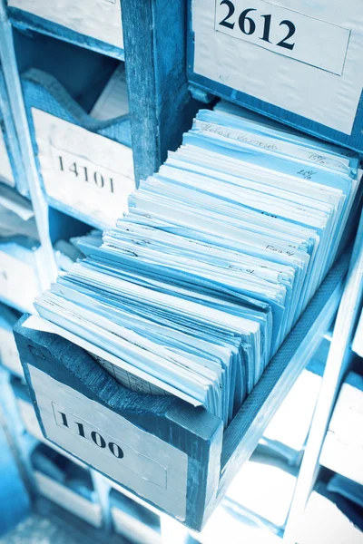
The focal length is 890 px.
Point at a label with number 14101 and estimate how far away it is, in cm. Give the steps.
Position in the image: (83, 169)
Endpoints: (32, 109), (123, 211)
Size in the image = sqrt((123 - 32)**2 + (211 - 109)**2) = 137 px
True size ~ 15.6 cm
Depth = focal length * true size / size in the image = 890 * 15.6 / 137 = 101.3 cm
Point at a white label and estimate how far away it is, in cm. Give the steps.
Position in the image: (112, 443)
Endpoints: (29, 371), (185, 496)
Size in the image = sqrt((185 - 29)**2 + (496 - 371)**2) = 200 px
True size ~ 15.9 cm
Depth = focal length * true size / size in the image = 890 * 15.9 / 200 = 70.8 cm
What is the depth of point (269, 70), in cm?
78.2
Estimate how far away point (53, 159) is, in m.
1.040
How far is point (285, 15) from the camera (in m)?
0.734
